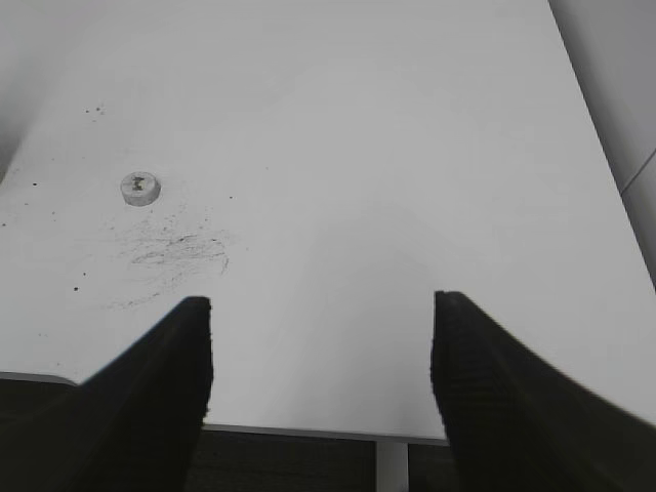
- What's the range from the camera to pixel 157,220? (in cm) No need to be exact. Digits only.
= 42
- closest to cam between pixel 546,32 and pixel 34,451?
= pixel 34,451
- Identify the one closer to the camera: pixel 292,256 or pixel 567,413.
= pixel 567,413
